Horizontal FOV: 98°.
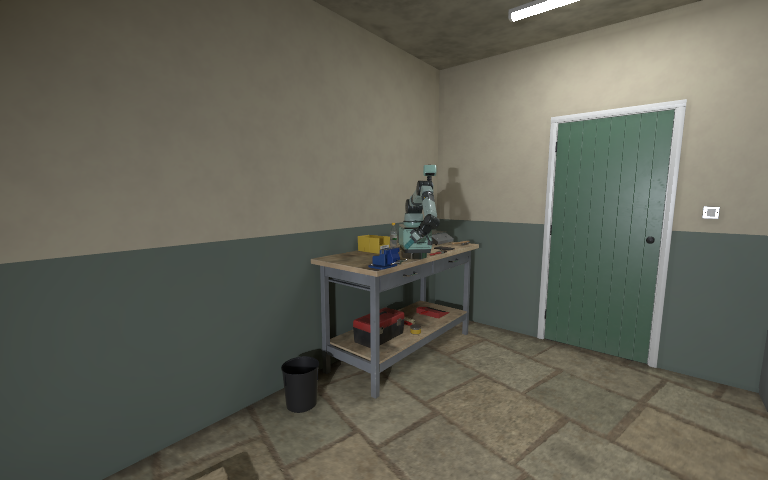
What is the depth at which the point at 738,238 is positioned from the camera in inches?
92.14

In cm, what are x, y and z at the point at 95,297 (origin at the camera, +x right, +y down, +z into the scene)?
(-133.2, 26.6, 156.1)

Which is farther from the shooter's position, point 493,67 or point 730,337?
point 493,67

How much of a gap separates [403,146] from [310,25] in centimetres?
129.6

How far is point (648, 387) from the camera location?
7.949 feet

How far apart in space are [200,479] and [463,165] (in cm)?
324.2

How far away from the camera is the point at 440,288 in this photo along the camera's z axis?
3.92 m

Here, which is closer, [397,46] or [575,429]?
[575,429]

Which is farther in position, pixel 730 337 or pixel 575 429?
pixel 730 337

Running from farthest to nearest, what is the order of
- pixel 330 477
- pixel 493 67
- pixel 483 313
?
pixel 483 313 → pixel 493 67 → pixel 330 477

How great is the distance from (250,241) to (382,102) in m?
1.70

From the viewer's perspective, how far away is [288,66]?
2.23 m

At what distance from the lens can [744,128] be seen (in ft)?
7.45

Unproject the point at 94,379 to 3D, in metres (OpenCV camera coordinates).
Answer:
(-1.356, 0.653, 1.583)

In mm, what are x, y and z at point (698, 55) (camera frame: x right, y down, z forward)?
(2209, -1296, 2374)

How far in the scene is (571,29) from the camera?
2.75 metres

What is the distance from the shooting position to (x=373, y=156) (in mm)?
2945

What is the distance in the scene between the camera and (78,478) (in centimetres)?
156.8

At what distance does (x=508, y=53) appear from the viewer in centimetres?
317.8

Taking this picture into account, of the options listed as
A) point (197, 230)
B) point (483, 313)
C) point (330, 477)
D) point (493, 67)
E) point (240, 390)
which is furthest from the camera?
point (483, 313)

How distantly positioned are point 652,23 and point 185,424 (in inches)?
162.97

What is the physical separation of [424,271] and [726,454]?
193.8cm

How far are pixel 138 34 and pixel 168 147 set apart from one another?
520mm
